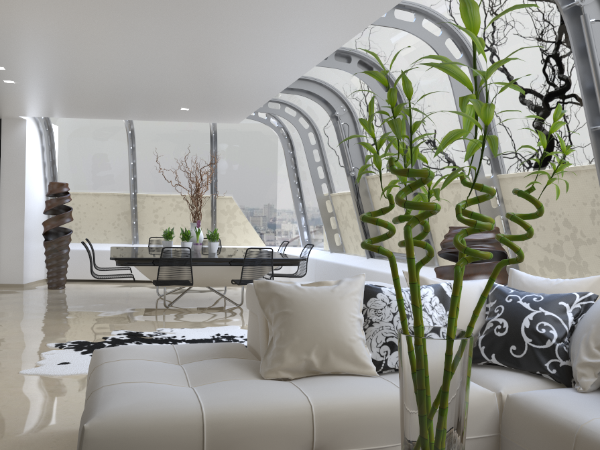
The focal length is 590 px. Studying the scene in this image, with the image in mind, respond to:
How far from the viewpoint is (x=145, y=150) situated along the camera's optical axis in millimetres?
11457

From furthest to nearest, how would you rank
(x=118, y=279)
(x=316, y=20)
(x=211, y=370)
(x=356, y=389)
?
(x=118, y=279), (x=316, y=20), (x=211, y=370), (x=356, y=389)

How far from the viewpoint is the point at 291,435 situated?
245 centimetres

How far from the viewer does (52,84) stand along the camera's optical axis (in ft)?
24.7

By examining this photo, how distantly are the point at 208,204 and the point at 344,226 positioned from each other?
10.4 ft

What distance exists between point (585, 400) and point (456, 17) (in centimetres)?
390

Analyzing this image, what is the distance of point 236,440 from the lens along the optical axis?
2.38 meters

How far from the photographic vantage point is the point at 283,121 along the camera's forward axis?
11.1 metres

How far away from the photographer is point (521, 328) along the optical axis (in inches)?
120

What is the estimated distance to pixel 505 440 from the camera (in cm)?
273

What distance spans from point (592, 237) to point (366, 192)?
4106 mm

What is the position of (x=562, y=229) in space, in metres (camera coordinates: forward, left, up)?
(5.08, -2.26, -0.03)

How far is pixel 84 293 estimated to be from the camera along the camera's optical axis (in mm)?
9704

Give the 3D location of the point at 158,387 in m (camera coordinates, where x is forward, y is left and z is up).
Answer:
(2.62, 0.62, -0.71)

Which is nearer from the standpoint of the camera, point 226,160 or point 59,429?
point 59,429

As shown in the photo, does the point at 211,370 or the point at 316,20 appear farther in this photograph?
the point at 316,20

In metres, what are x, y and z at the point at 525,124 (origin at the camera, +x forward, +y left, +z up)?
(5.26, -2.01, 0.89)

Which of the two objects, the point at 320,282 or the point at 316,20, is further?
the point at 316,20

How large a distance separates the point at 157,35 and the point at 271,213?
22.0ft

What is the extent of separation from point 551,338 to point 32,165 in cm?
990

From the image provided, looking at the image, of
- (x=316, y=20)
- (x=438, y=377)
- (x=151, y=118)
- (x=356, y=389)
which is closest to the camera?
(x=438, y=377)

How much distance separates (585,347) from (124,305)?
6880mm

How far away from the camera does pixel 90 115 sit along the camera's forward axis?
9777 millimetres
